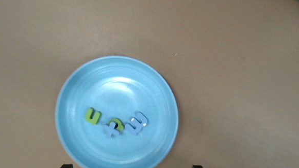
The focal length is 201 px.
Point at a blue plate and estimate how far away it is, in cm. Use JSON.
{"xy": [116, 116], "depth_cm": 34.1}
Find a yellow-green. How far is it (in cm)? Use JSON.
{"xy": [92, 115], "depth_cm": 34.4}
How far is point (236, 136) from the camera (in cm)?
33.7
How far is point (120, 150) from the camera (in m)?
0.34
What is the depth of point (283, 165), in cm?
33.7
